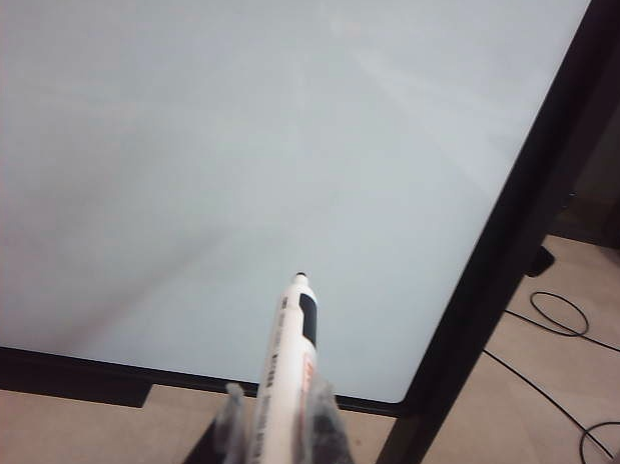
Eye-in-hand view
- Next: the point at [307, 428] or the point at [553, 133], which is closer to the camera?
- the point at [307, 428]
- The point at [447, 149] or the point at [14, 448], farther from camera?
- the point at [14, 448]
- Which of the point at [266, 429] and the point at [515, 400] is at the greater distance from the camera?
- the point at [515, 400]
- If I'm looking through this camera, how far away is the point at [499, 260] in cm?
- about 31.7 centimetres
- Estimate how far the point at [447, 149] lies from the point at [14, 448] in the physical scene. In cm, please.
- about 112.7 centimetres
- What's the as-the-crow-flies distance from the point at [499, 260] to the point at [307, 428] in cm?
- about 26.3 centimetres
